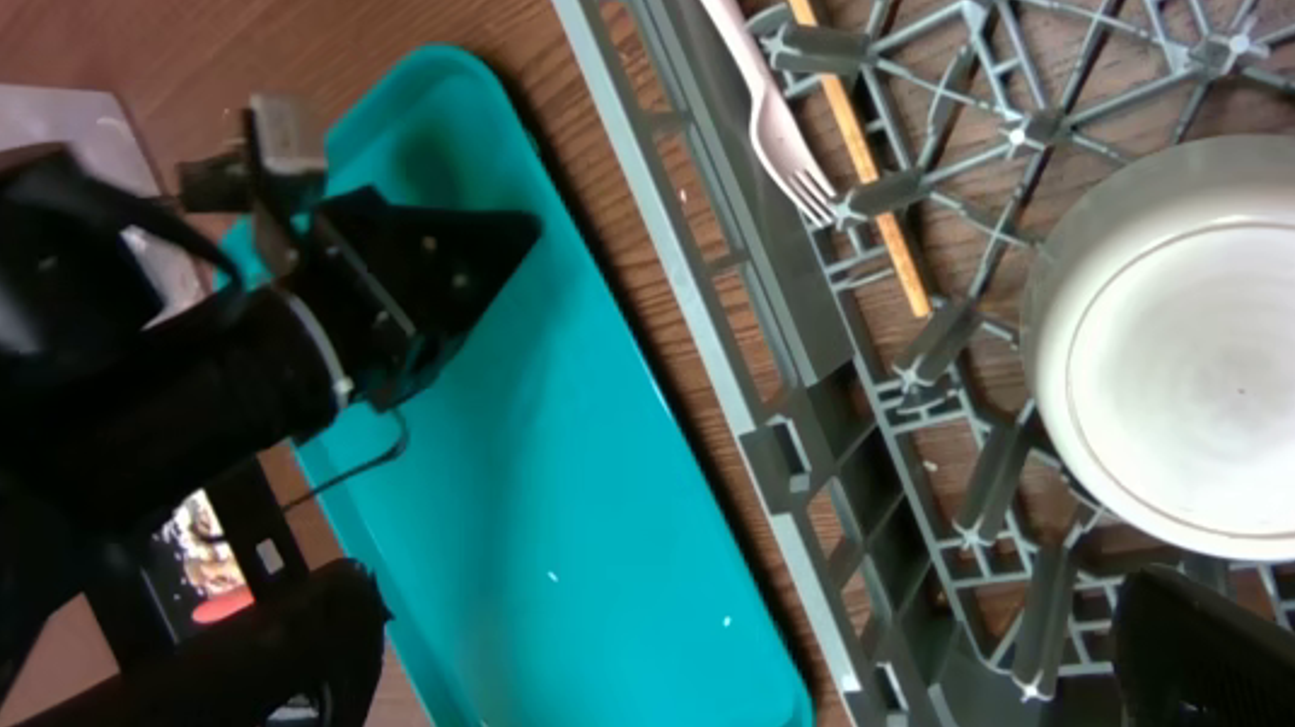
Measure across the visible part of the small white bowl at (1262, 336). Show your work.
Actual size ≈ 10.8 cm
Edge pixels: (1258, 136), (1258, 559)
Size in the image = 559 - 136 = 423 px
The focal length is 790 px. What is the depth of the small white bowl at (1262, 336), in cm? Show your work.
Depth = focal length · actual size / size in the image = 790 · 10.8 / 423 = 20.2 cm
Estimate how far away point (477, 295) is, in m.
0.343
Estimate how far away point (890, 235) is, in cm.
28.8
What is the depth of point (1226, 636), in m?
0.074
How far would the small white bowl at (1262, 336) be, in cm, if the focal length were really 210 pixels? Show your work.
Depth = focal length · actual size / size in the image = 210 · 10.8 / 423 = 5.4 cm
